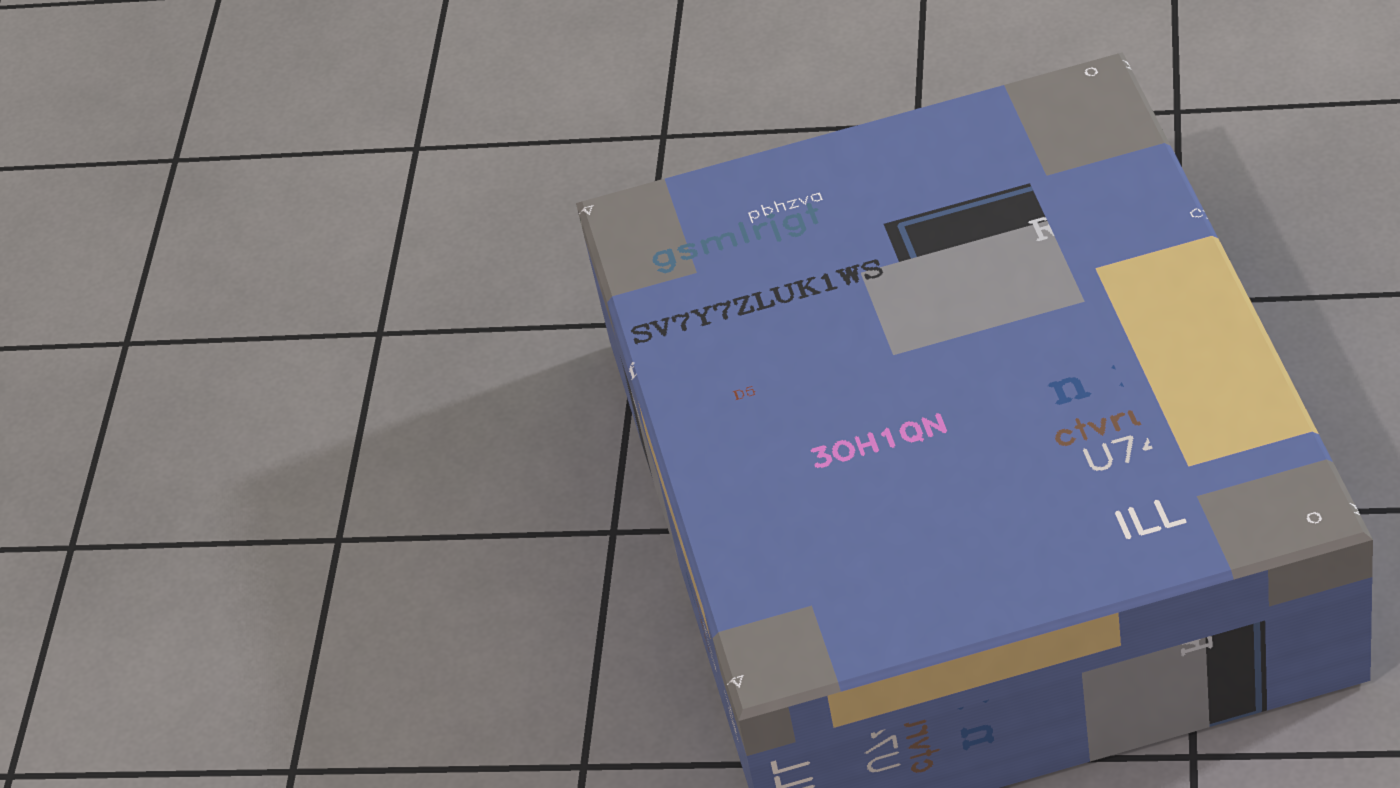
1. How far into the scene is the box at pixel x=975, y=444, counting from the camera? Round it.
The box at pixel x=975, y=444 sits about 37 cm away.
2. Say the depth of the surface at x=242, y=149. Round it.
Roughly 47 cm from the viewpoint.
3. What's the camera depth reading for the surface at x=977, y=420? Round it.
Approximately 38 cm.
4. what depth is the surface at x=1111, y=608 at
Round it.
35 cm from the camera.
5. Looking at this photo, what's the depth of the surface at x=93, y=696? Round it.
About 40 cm.
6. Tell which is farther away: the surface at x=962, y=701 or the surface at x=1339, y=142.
I'd go with the surface at x=1339, y=142.
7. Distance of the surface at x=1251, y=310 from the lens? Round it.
It's 38 cm away.
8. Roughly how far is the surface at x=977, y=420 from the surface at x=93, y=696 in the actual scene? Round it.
Around 12 cm.
